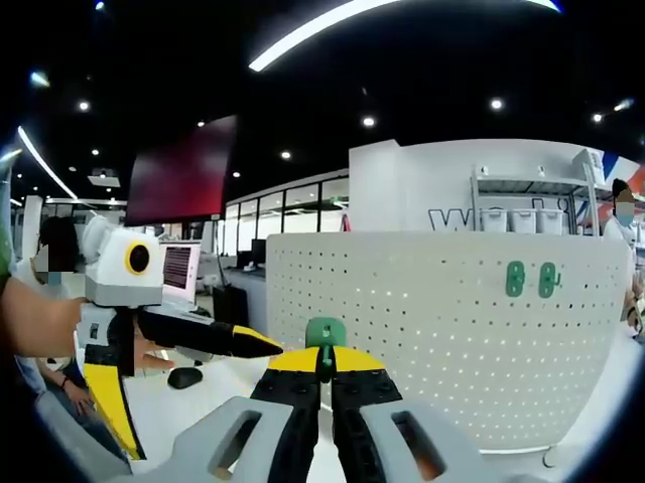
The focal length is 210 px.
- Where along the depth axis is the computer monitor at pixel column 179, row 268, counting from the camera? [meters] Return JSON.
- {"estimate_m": 0.671}
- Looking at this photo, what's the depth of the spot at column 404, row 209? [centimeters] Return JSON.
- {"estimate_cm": 256.9}
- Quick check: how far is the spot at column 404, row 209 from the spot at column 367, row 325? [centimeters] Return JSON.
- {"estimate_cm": 252.0}
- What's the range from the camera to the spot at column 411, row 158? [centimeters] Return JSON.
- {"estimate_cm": 255.8}
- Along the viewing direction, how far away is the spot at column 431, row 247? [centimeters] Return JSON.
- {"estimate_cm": 25.8}
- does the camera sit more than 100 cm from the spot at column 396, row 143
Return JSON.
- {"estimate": true}
